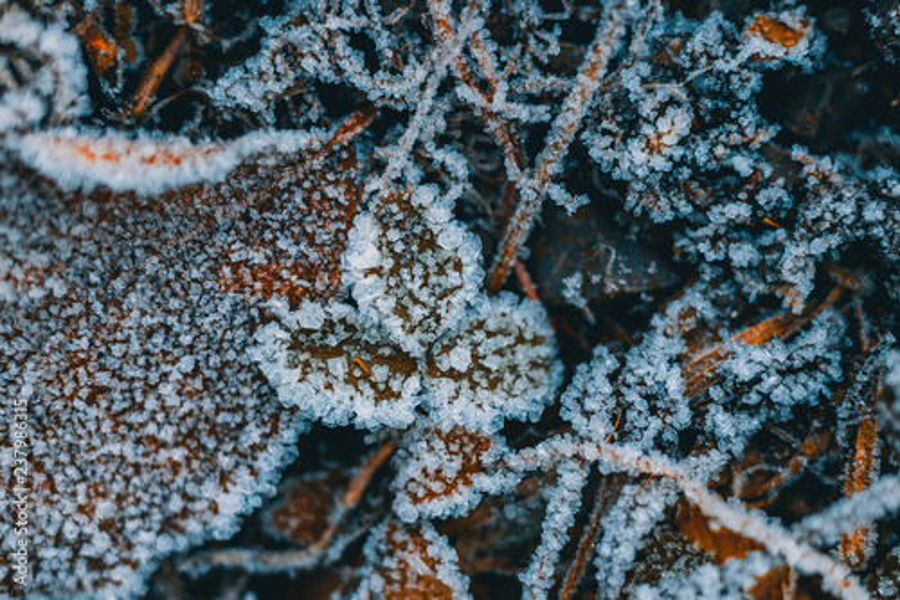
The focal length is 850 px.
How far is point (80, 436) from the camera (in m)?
0.073
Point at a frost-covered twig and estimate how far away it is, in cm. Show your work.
Position in the image: (555, 532)
Edges: (531, 599), (576, 463)
Size in pixels = sqrt((576 - 531)^2 + (599 - 463)^2) = 143 px
Actual size ≈ 1.3 cm
Distance = focal length * actual size / size in pixels = 850 * 1.3 / 143 = 7.7 cm
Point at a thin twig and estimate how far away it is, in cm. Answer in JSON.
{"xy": [157, 74], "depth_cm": 7.4}
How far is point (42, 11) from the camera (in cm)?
7.1
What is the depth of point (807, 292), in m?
0.075
